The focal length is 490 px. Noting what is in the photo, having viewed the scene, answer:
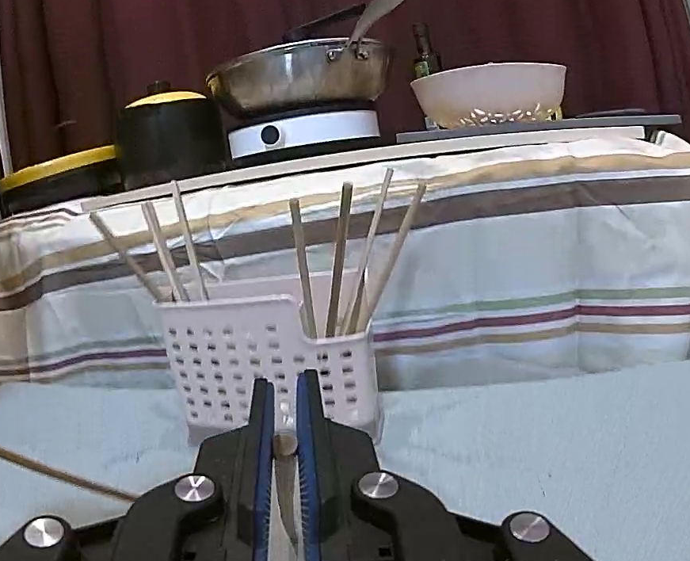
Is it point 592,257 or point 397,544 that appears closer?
point 397,544

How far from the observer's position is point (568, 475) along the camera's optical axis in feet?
1.03

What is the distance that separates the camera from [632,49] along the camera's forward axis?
74.7 centimetres

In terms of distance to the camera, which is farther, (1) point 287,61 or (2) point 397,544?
(1) point 287,61

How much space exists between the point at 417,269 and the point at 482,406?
0.607ft

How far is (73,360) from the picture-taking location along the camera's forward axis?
27.61 inches

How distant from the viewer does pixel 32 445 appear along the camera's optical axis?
43.2cm

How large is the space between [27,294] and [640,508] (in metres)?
0.90

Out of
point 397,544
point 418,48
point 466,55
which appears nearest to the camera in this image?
point 397,544

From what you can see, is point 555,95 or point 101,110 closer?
point 555,95

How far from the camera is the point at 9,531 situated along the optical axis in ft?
0.95

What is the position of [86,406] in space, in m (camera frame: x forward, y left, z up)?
(0.524, 0.315, -0.158)

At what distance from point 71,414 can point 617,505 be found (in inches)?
22.27

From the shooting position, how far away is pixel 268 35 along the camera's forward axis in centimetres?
103.8

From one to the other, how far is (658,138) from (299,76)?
505 millimetres

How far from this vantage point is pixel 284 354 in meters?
0.39

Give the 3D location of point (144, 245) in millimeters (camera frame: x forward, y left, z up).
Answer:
(630, 276, 49)

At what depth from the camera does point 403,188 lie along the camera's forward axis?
54.4cm

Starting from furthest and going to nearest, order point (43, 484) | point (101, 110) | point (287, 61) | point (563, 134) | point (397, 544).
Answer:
point (101, 110), point (287, 61), point (563, 134), point (43, 484), point (397, 544)

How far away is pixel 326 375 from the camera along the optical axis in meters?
0.39

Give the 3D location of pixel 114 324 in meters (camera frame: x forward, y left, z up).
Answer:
(0.677, 0.348, -0.069)

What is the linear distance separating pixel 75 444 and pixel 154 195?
414 millimetres

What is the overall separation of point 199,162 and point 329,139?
0.880 ft
